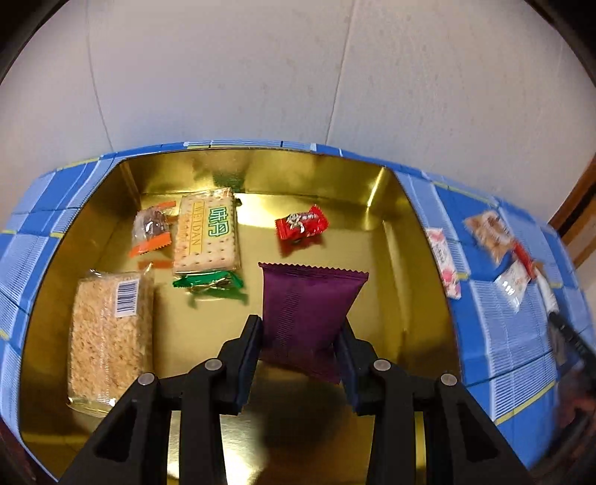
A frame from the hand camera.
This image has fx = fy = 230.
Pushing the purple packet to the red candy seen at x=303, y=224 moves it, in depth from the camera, farther
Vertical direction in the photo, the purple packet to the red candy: up.
